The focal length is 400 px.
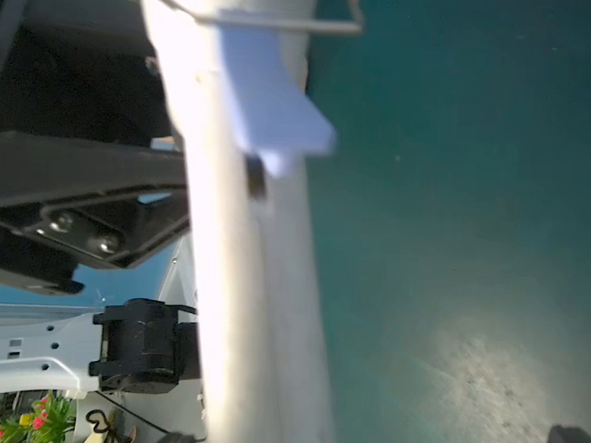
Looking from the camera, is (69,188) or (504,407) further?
(504,407)

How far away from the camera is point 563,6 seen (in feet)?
0.763

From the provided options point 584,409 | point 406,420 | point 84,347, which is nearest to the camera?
point 584,409

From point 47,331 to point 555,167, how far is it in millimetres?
465

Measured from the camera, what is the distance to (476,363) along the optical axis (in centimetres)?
23.9

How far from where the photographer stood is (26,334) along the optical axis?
426 millimetres

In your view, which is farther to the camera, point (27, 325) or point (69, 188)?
point (27, 325)

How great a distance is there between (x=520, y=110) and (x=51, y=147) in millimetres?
251

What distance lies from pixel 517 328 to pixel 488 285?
31 millimetres

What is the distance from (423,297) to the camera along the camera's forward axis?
28.5 centimetres

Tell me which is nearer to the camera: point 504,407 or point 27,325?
point 504,407

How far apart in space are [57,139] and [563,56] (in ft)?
0.863

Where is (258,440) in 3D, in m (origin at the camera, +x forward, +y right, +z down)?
(0.078, -0.007, 0.040)

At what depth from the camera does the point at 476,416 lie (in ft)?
0.764

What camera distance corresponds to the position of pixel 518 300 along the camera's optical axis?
0.731 feet

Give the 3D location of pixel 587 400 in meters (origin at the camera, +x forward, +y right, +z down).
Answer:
(0.183, 0.152, 0.087)

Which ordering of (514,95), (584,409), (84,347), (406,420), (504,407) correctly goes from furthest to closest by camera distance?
(84,347) > (406,420) > (514,95) > (504,407) > (584,409)

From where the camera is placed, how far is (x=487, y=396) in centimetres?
22.9

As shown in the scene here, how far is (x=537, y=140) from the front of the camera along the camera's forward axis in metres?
0.231

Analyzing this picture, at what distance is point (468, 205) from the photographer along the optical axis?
0.265m

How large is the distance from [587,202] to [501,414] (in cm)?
12.6

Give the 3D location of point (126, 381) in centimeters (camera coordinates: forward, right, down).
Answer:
(44.8, -17.2, 15.8)

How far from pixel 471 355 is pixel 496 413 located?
0.035 metres
